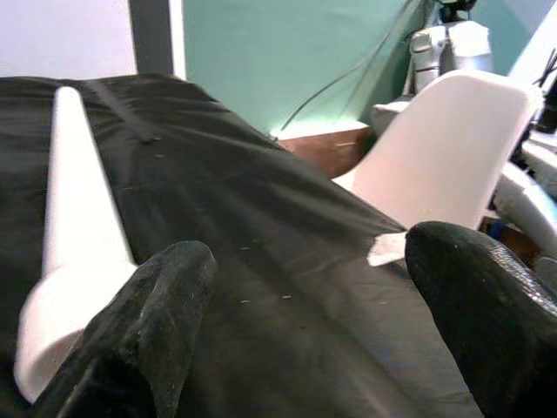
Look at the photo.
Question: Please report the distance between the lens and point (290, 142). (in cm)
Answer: Depth: 89.0 cm.

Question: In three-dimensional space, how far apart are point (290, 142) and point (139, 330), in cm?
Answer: My estimate is 85.0 cm.

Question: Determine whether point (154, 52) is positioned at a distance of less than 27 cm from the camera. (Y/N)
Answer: N

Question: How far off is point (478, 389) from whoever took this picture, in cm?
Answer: Depth: 6.8 cm.

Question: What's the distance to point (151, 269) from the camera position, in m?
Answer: It's 0.078 m away.

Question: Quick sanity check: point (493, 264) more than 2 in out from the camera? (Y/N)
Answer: Y

